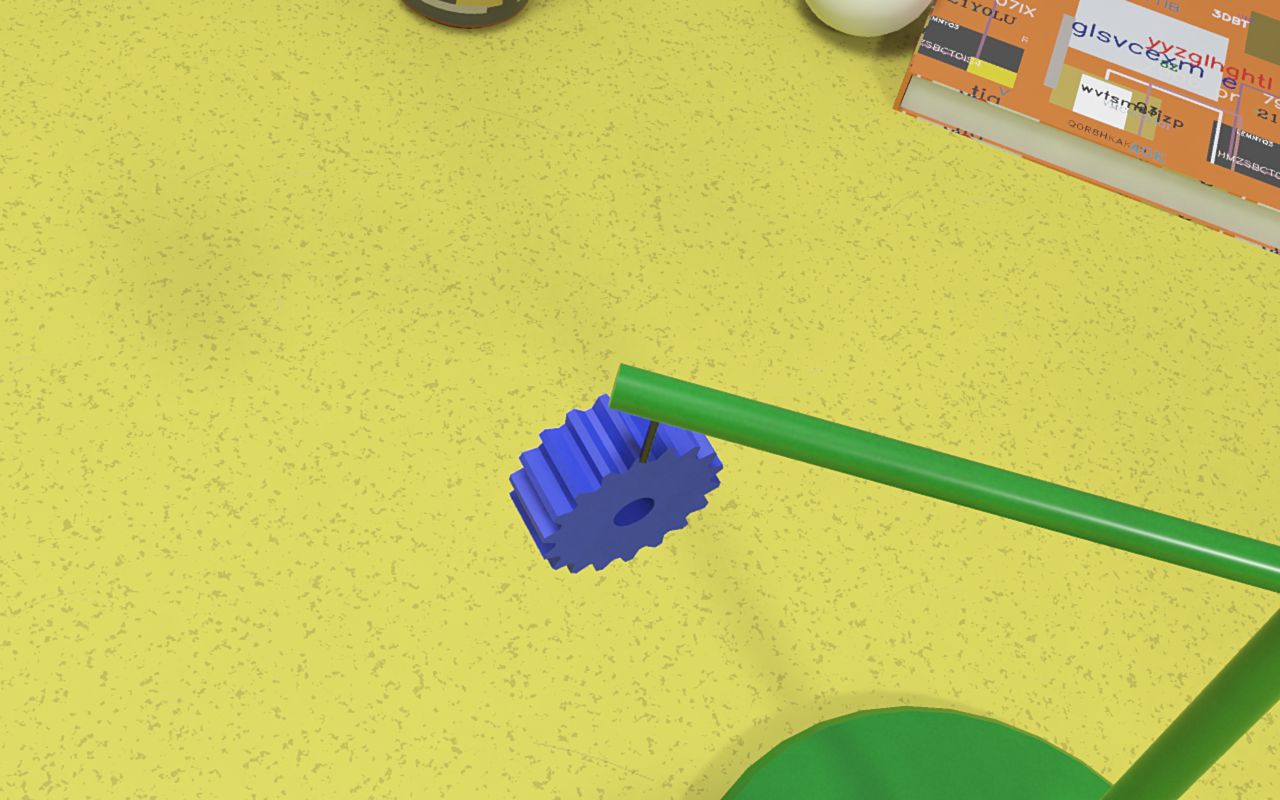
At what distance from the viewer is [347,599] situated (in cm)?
47.2

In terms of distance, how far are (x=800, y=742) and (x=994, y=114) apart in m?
0.28

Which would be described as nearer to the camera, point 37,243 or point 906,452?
point 906,452

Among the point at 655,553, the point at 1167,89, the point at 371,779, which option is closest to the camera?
the point at 371,779

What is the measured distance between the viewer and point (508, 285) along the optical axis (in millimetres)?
554

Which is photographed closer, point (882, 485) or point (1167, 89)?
point (882, 485)

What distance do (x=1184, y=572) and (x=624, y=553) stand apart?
284mm

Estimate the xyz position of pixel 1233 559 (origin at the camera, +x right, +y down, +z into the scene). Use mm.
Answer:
(96, 26, 275)

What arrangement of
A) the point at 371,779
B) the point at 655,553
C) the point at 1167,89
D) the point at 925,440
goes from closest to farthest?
the point at 371,779
the point at 655,553
the point at 925,440
the point at 1167,89

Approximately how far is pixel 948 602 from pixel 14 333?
292 mm

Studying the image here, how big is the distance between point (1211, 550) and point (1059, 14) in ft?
1.43

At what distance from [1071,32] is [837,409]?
0.699ft

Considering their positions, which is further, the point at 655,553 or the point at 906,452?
the point at 655,553

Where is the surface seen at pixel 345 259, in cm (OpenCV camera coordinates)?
(-9.5, -4.6, 54.8)

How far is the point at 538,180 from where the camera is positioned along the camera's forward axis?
58.6 cm

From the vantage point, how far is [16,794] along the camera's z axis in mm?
422

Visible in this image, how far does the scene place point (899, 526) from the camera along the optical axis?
1.716 ft

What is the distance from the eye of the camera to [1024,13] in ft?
2.17

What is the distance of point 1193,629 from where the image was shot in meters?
0.52

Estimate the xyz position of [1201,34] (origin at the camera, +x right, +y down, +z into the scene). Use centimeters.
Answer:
(22.5, -14.6, 67.6)

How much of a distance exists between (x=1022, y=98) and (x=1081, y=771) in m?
0.27

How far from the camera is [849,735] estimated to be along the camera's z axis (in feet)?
1.51

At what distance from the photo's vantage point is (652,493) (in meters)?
0.30
